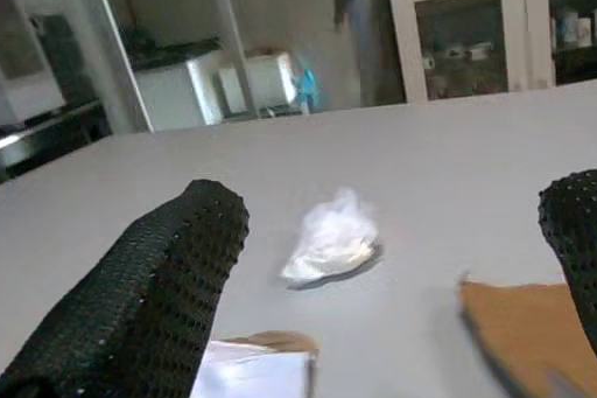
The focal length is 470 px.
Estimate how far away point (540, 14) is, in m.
1.14
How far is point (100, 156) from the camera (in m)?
0.77
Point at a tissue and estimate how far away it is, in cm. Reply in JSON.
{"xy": [331, 239], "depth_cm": 29.1}
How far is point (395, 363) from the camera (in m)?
0.22
